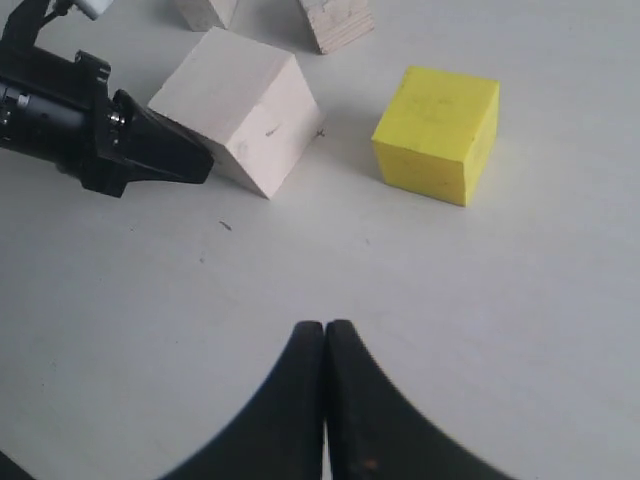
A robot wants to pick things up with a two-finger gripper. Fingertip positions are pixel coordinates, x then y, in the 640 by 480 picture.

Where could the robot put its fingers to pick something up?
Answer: [[368, 155], [496, 166]]

